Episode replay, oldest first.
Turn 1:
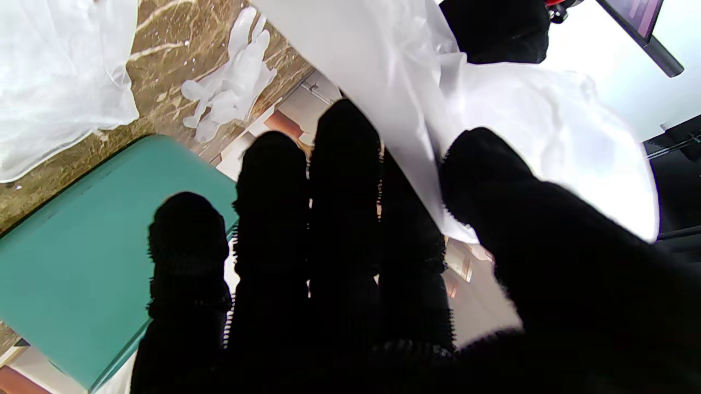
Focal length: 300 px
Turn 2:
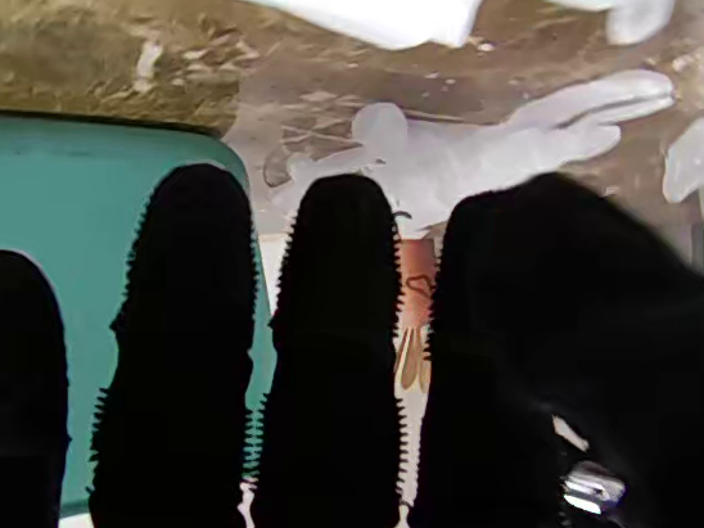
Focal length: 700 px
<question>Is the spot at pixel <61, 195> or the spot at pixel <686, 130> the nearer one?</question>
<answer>the spot at pixel <61, 195></answer>
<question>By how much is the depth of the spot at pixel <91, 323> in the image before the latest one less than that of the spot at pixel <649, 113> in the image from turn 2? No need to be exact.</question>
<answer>11 cm</answer>
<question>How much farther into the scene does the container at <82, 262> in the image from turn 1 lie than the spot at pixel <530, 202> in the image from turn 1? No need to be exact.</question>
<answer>approx. 20 cm</answer>
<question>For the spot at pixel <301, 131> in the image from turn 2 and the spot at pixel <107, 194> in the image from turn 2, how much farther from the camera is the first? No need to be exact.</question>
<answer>approx. 6 cm</answer>
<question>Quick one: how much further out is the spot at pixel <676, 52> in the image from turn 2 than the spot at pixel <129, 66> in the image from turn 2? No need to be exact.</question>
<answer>approx. 5 cm</answer>
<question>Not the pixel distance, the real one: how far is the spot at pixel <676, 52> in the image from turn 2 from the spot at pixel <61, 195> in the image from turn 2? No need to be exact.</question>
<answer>approx. 24 cm</answer>
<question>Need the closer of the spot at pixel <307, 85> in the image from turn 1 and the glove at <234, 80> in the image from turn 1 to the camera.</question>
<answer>the glove at <234, 80> in the image from turn 1</answer>
